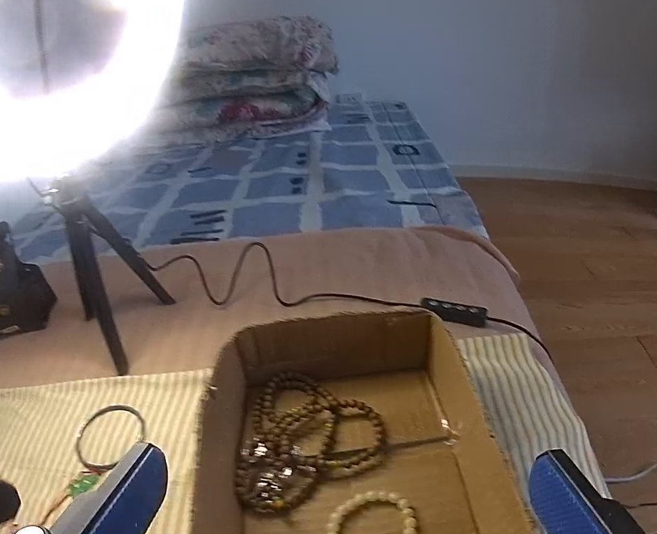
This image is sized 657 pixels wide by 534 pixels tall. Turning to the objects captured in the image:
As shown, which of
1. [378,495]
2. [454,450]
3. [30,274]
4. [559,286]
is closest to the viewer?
[378,495]

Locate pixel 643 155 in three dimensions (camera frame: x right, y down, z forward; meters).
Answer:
(1.370, -0.539, 1.532)

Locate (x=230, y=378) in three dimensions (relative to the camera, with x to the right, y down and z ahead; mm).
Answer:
(-75, 84, 322)

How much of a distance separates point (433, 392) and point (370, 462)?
0.08 metres

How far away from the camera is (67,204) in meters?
0.37

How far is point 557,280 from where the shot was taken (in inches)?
41.02

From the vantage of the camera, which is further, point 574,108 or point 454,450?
point 574,108

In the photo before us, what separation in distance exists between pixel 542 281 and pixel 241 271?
0.83m

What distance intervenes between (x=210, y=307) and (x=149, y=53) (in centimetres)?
28.2

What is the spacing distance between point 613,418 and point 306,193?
0.70 m

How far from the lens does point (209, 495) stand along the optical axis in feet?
0.75

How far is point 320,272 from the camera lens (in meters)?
0.52

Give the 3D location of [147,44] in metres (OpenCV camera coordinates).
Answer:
(-0.144, -0.181, 0.298)

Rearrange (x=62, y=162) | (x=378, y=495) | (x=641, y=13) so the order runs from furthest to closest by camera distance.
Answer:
1. (x=641, y=13)
2. (x=62, y=162)
3. (x=378, y=495)

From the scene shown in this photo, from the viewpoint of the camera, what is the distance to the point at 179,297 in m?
0.50

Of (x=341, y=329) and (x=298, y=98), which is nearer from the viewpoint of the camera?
(x=341, y=329)

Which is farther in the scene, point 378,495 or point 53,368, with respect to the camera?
point 53,368

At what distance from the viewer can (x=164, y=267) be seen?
1.861 feet

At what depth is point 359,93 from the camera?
5.036ft

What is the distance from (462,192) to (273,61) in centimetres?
58.1

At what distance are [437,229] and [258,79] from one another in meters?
0.70

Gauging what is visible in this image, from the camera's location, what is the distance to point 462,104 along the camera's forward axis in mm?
1538

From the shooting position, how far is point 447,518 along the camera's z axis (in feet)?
0.80
